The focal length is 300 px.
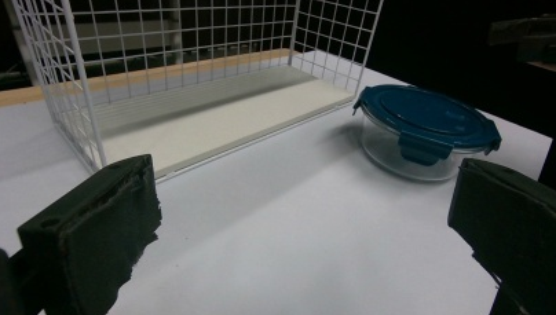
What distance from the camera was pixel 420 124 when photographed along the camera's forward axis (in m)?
0.314

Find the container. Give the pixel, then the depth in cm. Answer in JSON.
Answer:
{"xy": [424, 129], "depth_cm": 31.0}

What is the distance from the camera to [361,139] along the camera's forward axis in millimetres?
407

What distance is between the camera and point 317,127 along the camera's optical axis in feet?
1.381

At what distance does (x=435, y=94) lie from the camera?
0.385 meters

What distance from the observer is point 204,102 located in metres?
0.407

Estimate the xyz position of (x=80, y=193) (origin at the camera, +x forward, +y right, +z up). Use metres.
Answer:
(0.066, -0.044, -0.008)

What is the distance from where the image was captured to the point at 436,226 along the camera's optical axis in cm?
28.8

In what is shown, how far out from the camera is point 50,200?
25.0 cm

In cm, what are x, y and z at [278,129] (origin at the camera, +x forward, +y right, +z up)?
(39.2, 0.1, 3.6)

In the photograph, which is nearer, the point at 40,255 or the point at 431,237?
the point at 40,255

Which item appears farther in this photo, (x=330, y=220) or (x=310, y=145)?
(x=310, y=145)

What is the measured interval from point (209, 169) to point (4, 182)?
17.8cm

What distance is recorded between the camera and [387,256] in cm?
25.0

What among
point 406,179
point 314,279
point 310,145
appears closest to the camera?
point 314,279

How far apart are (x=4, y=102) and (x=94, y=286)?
1.412 ft

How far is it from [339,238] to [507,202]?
0.198m
